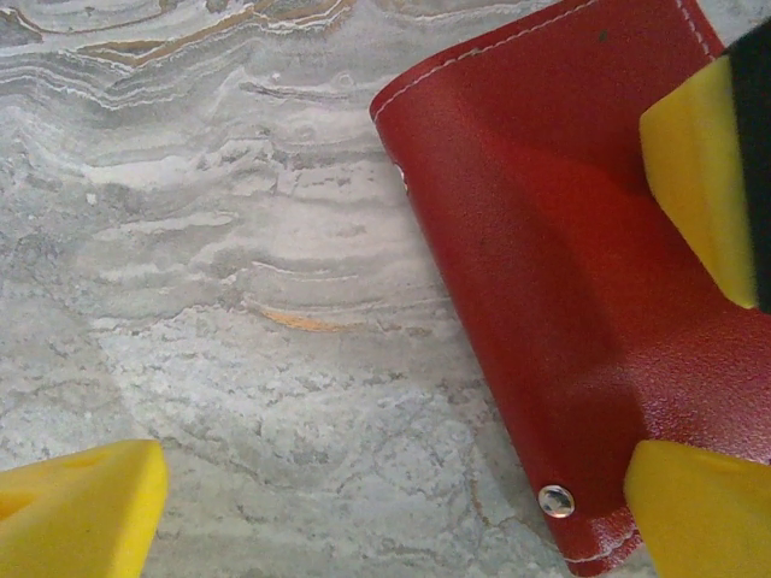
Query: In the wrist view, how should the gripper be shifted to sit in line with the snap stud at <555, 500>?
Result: 31 millimetres to the right / 6 millimetres down
